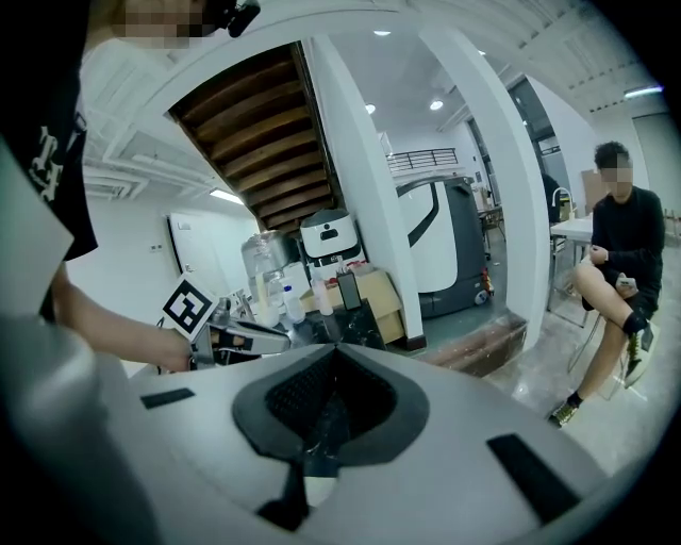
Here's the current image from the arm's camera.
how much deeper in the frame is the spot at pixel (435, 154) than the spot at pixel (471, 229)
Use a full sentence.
Taking the spot at pixel (471, 229) as the reference, the spot at pixel (435, 154) is farther away by 4.24 m.
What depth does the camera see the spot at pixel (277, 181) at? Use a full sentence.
The spot at pixel (277, 181) lies at roughly 1.95 m from the camera.
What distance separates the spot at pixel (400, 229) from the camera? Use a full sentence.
Measured from the camera, the spot at pixel (400, 229) is 0.78 m away.
